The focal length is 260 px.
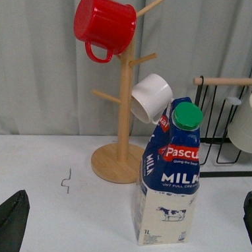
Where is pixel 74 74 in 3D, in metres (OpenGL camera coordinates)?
(-0.104, 0.105, -0.535)

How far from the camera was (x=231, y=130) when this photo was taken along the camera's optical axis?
512 mm

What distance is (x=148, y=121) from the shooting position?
49.8 cm

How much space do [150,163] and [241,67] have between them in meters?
0.348

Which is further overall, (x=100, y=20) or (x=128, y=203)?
(x=128, y=203)

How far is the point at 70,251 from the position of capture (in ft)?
1.183

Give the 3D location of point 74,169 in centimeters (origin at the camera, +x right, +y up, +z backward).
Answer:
(-10.5, -8.7, -52.2)

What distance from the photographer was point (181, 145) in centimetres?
29.7

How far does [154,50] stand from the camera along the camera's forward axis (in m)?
0.513

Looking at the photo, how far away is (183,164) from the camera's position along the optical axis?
30.3 centimetres

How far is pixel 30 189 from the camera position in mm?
465

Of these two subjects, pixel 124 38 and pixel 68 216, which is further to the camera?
pixel 68 216

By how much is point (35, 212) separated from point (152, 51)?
359 mm

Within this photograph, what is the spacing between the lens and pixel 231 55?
54.1 cm

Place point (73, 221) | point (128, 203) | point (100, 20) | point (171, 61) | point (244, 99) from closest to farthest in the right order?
1. point (100, 20)
2. point (73, 221)
3. point (128, 203)
4. point (244, 99)
5. point (171, 61)

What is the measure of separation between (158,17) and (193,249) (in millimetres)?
385

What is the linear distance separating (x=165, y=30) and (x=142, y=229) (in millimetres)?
346

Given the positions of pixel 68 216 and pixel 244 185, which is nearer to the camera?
pixel 68 216

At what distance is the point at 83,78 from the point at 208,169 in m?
0.313

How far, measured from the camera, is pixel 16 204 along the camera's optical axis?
3.35 inches

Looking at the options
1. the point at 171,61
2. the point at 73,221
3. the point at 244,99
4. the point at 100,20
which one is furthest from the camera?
the point at 171,61

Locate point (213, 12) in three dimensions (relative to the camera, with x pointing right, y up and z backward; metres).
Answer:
(0.159, 0.207, -0.501)

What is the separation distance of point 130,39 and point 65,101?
236 mm
